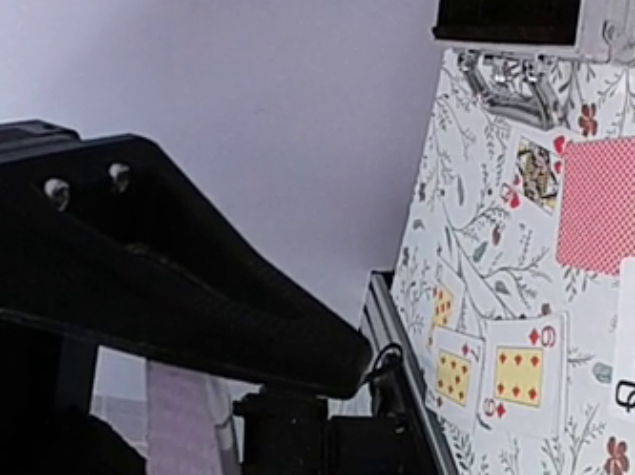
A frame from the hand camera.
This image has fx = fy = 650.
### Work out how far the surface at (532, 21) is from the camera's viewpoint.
13.7 in.

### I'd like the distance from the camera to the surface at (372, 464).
18.5 in.

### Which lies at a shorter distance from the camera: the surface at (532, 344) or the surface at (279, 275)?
The surface at (279, 275).

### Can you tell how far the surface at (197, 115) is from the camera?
23.1 in.

